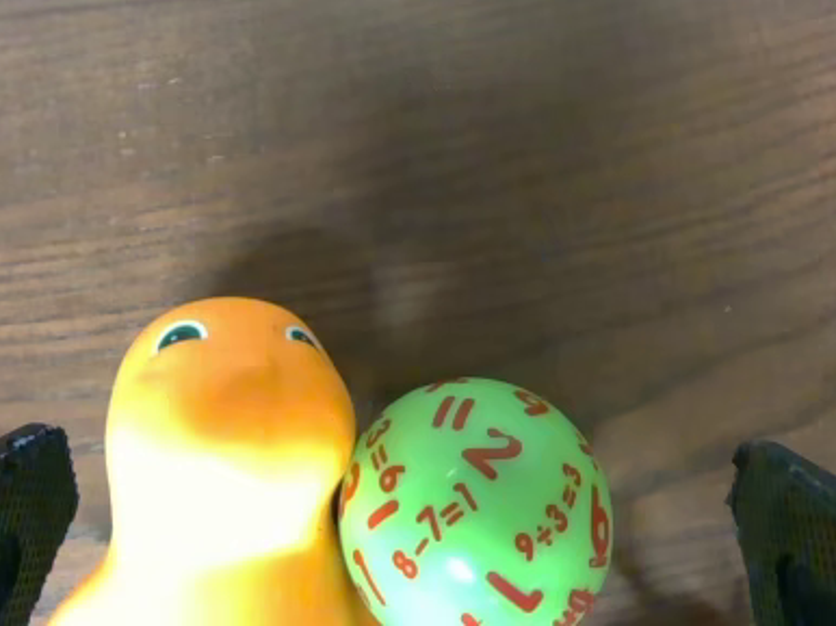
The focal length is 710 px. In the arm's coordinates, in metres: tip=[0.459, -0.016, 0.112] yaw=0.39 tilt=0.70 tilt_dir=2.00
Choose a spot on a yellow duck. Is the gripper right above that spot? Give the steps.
Yellow duck: pixel (232, 412)
Spot straight below the gripper: (405, 466)
Offset right in the image ≈ -0.037 m
Offset up in the image ≈ 0.011 m
Image right, in the arm's axes = (cos(yaw), sin(yaw)) = (cos(0.39), sin(0.39)) = (0.925, 0.380)
Image up, in the arm's axes = (-sin(yaw), cos(yaw)) = (-0.380, 0.925)
Move = offset right · image right + offset up · image up = -0.037 · (0.925, 0.380) + 0.011 · (-0.380, 0.925) = (-0.038, -0.004) m
New position = tip + move = (0.459, -0.016) + (-0.038, -0.004) = (0.421, -0.020) m
Distance to move = √((-0.038)² + (-0.004)²) = 0.038 m
Lined up (within 0.02 m)? 0.038 ≥ 0.02, so no
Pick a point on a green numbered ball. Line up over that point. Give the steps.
Green numbered ball: pixel (477, 529)
Spot straight below the gripper: (405, 466)
Offset right in the image ≈ 0.016 m
Offset up in the image ≈ -0.012 m
Image right, in the arm's axes = (cos(yaw), sin(yaw)) = (cos(0.39), sin(0.39)) = (0.925, 0.380)
Image up, in the arm's axes = (-sin(yaw), cos(yaw)) = (-0.380, 0.925)
Move = offset right · image right + offset up · image up = 0.016 · (0.925, 0.380) + (-0.012) · (-0.380, 0.925) = (0.019, -0.005) m
New position = tip + move = (0.459, -0.016) + (0.019, -0.005) = (0.478, -0.021) m
Distance to move = √(0.019² + (-0.005)²) = 0.01965 m
Lined up already (within 0.02 m)? 0.01965 < 0.02, so yes
